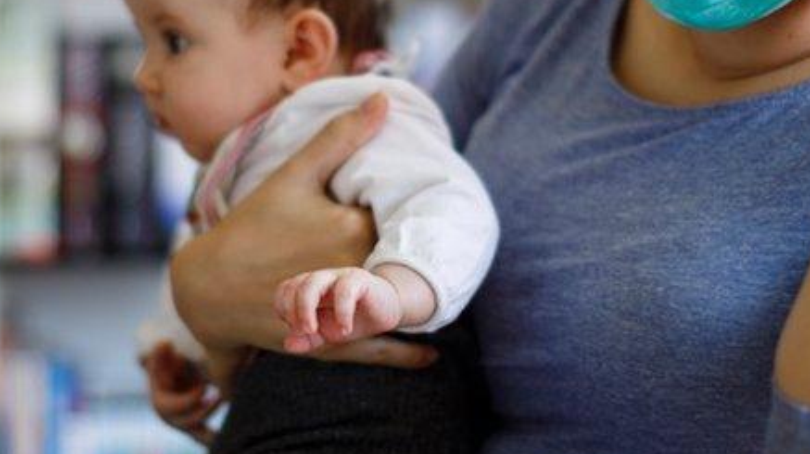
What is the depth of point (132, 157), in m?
2.477
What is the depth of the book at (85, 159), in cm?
246.9
